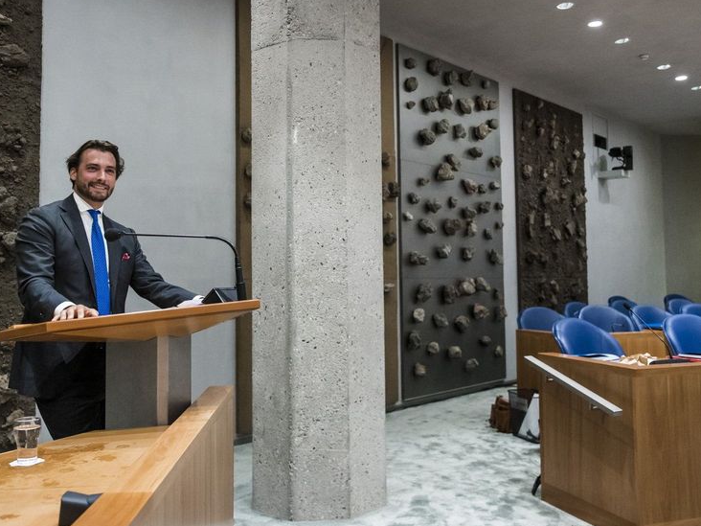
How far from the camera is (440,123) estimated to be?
6.24 m

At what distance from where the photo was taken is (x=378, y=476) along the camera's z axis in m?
2.94

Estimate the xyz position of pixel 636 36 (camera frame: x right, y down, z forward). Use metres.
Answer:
(2.85, -2.26, 6.43)

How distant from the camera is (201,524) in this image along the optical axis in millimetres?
1258

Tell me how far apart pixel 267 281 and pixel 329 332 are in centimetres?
39

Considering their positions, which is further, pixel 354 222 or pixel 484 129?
pixel 484 129

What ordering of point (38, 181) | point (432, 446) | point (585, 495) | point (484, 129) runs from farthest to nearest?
point (484, 129)
point (432, 446)
point (38, 181)
point (585, 495)

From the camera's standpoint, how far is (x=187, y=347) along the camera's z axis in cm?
181

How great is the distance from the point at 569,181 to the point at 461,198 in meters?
2.36

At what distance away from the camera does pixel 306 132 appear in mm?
2847

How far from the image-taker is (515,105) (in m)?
7.41

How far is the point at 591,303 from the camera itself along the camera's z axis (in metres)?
8.46

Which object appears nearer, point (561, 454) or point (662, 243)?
point (561, 454)

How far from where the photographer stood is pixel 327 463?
279 centimetres

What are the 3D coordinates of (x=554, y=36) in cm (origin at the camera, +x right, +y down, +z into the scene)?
(202, -225, 635)

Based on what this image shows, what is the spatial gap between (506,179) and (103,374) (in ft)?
19.7

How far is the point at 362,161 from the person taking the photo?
2981 mm

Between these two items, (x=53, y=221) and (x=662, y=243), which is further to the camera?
(x=662, y=243)

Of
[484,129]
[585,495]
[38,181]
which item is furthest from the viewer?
[484,129]

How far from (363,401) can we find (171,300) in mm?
1156

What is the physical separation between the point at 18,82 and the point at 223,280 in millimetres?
1752

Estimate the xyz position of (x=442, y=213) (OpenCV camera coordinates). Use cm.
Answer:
(92, -50, 630)

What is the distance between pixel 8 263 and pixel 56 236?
153 centimetres
